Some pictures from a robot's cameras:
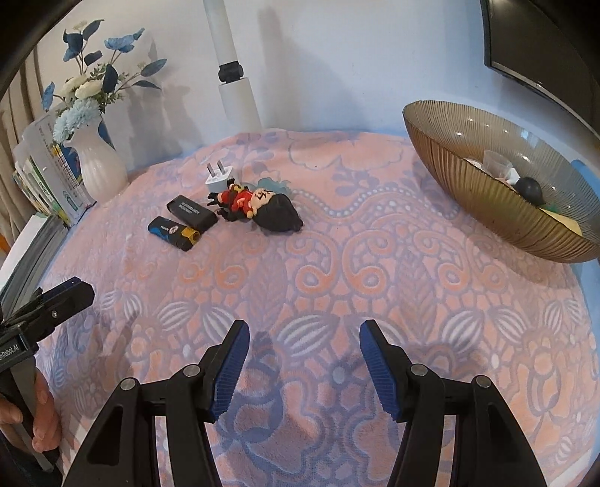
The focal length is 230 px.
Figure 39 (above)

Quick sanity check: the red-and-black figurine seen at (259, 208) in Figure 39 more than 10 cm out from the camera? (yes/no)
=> yes
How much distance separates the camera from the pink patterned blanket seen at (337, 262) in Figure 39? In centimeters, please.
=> 15.9 cm
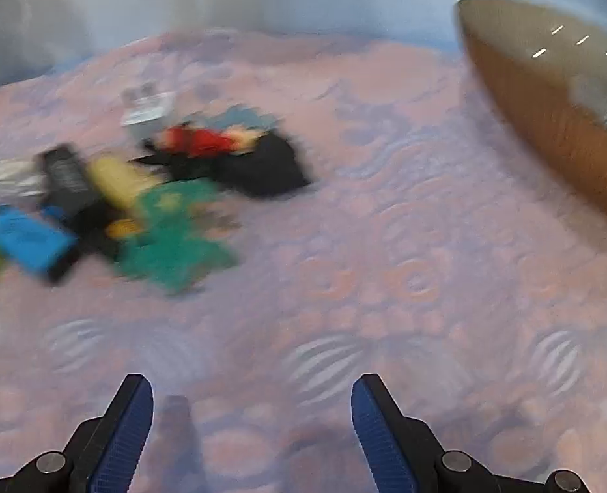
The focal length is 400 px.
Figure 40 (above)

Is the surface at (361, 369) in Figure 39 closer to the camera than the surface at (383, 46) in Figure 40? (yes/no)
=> yes
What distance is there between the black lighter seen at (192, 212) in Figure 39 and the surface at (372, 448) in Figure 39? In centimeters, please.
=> 23.8 cm
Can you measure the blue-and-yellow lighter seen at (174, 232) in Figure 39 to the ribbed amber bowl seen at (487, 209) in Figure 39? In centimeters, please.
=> 26.0 cm
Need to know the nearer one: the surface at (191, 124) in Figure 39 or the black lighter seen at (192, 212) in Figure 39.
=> the black lighter seen at (192, 212) in Figure 39
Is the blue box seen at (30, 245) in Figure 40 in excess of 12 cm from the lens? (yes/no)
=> yes
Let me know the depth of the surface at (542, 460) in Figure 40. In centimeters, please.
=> 11.2 cm
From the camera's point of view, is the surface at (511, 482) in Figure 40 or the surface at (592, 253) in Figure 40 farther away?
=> the surface at (592, 253) in Figure 40
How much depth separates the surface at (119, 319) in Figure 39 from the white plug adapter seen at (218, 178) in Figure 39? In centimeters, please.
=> 5.9 cm
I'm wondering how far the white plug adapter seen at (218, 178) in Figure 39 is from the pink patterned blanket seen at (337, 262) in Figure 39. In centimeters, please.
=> 14.7 cm
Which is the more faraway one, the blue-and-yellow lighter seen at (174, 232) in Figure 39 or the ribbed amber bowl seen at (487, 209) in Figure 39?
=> the blue-and-yellow lighter
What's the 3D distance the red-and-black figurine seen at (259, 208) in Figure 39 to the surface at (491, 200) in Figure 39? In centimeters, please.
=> 16.5 cm
